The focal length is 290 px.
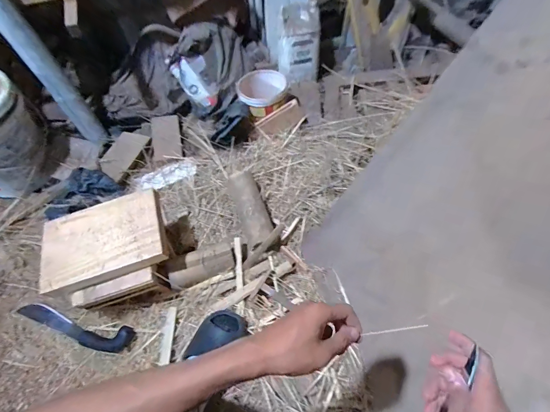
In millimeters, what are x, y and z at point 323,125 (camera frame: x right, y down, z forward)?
(170, -280, 1024)

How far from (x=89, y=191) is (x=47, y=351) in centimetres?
45.6

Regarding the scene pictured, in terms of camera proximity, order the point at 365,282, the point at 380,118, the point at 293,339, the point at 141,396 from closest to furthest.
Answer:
the point at 141,396 < the point at 293,339 < the point at 365,282 < the point at 380,118

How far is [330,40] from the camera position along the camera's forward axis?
3.958 feet

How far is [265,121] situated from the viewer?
1.000m

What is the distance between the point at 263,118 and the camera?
999mm

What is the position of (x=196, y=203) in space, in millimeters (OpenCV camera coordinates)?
(-244, -9, 918)

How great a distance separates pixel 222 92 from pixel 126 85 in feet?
1.220

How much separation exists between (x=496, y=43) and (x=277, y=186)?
1.947ft

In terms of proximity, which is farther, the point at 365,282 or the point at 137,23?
the point at 137,23

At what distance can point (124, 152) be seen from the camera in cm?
103.0

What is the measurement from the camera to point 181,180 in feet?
3.186

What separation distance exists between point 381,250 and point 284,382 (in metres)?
0.383

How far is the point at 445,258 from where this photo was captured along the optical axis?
1.702ft

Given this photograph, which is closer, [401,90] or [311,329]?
[311,329]

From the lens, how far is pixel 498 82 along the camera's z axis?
43.8 cm

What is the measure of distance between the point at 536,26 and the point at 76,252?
939 millimetres

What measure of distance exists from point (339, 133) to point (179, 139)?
0.568 m

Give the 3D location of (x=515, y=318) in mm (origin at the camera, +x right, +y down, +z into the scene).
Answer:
(346, 162, 423)

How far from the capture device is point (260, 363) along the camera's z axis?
28.8 centimetres

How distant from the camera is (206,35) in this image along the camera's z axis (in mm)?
1063

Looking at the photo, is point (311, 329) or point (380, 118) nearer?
point (311, 329)

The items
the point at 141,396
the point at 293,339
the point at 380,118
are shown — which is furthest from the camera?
the point at 380,118
